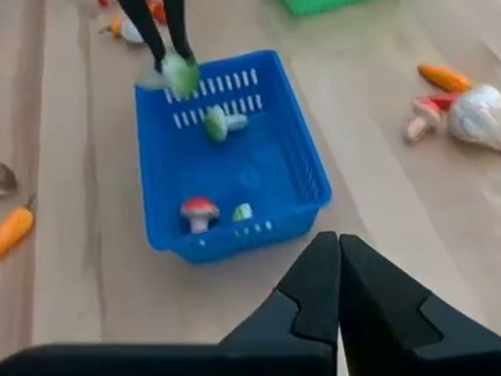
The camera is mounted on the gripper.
Input: How far must you still advance to be level with the small red-capped mushroom at (200, 211)?
A) 34 centimeters
B) 19 centimeters
Output: B)
Input: Determine which is closer to the fingertips between the orange carrot at (443, 78) and the garlic bulb at (485, 114).
A) the garlic bulb
B) the orange carrot
Output: A)
Input: how much do we shift the wrist sideways to center the fingers on the small red-capped mushroom at (200, 211)
A) right 8 centimeters
B) left 8 centimeters
Output: B)
